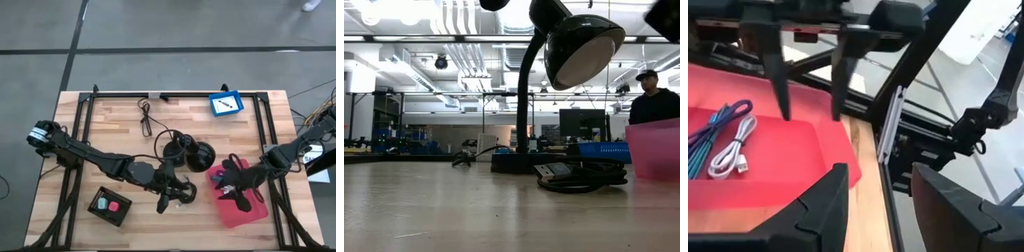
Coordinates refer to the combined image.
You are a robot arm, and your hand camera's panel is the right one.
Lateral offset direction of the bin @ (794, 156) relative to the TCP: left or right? left
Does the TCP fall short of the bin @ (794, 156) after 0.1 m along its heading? Yes.
